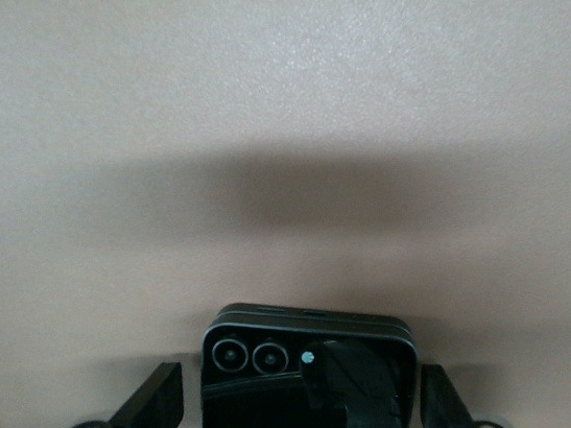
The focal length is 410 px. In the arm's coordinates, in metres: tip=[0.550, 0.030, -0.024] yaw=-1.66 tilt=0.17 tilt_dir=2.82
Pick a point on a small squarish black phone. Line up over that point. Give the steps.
Small squarish black phone: pixel (258, 420)
Going straight down, the gripper lands at: (302, 373)
Offset right in the image: about -0.012 m
Offset up in the image: about 0.003 m
Image right, in the arm's axes = (cos(yaw), sin(yaw)) = (cos(-1.66), sin(-1.66)) = (-0.089, -0.996)
Image up, in the arm's axes = (-sin(yaw), cos(yaw)) = (0.996, -0.089)
Move = offset right * image right + offset up * image up = -0.012 * (-0.089, -0.996) + 0.003 * (0.996, -0.089) = (0.004, 0.012) m
Target = tip + move = (0.550, 0.030) + (0.004, 0.012) = (0.554, 0.042) m
Distance to move = sqrt(0.004^2 + 0.012^2) = 0.013 m
Lined up before the move (within 0.02 m)? 0.013 < 0.02, so yes
